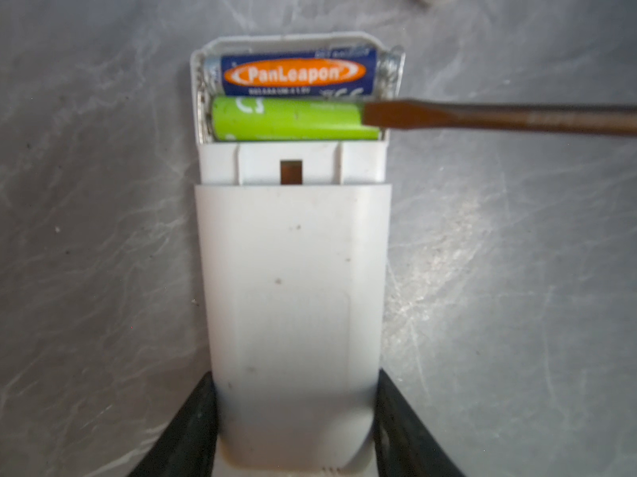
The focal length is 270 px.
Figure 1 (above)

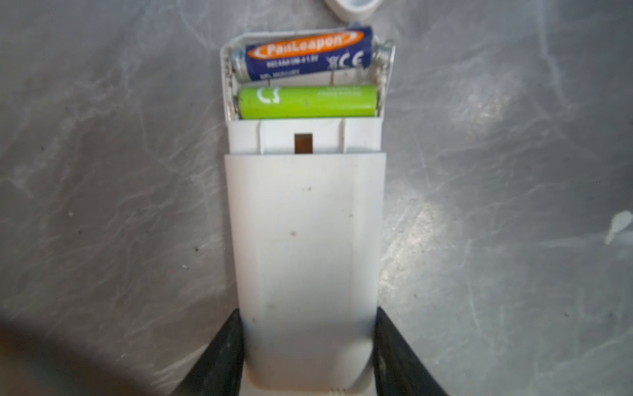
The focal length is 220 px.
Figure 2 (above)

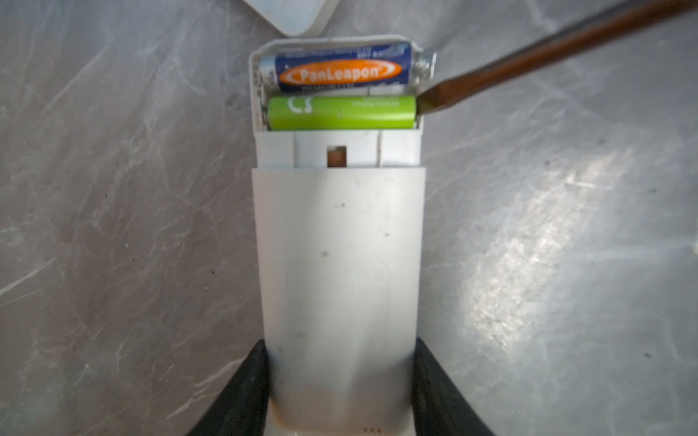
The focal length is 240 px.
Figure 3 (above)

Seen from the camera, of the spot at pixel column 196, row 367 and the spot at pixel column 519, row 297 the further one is the spot at pixel column 196, row 367.
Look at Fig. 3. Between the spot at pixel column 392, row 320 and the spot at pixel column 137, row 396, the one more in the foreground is the spot at pixel column 392, row 320.
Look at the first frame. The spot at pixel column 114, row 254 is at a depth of 8.8cm.
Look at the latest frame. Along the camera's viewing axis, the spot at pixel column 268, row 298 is 8.2cm out.
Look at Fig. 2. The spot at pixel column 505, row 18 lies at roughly 7.6cm from the camera.
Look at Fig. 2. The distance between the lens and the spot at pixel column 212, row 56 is 8.1cm.
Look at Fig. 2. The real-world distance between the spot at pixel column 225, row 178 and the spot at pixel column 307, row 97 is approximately 4.5cm.
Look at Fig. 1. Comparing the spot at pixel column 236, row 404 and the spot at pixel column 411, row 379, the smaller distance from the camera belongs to the spot at pixel column 236, row 404.
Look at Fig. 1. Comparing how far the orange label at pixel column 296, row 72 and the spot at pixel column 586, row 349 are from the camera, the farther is the spot at pixel column 586, row 349.
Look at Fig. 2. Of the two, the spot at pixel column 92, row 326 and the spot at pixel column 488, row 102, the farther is the spot at pixel column 92, row 326.
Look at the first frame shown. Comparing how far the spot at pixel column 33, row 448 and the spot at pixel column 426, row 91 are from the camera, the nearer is the spot at pixel column 426, row 91.
